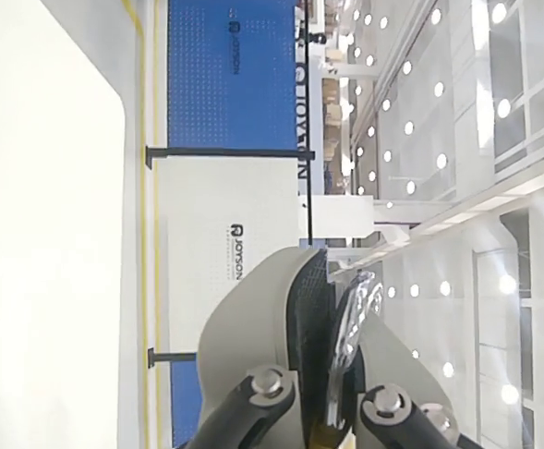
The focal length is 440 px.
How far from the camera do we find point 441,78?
8.244m

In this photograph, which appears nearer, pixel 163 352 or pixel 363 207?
pixel 163 352

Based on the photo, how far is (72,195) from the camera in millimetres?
532

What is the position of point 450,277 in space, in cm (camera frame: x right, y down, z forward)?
(343.5, 99.1, 814.0)

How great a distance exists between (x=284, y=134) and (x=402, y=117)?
675.0 cm

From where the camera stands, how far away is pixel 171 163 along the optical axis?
10.854 feet

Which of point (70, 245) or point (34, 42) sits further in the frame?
point (70, 245)

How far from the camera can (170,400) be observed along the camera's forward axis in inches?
124.45

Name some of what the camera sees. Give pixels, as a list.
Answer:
- silver shackle [352,318]

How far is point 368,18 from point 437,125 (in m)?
2.482

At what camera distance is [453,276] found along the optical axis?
8095 millimetres

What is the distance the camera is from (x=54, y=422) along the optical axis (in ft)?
1.524

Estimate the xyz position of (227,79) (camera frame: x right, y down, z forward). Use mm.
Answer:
(-298, -1002, 3341)

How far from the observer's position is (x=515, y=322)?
22.228 feet

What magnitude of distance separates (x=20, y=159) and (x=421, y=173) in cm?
901.0

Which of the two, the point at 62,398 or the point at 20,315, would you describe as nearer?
the point at 20,315

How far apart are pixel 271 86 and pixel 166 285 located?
5.215ft

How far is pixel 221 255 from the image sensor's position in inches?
126.41
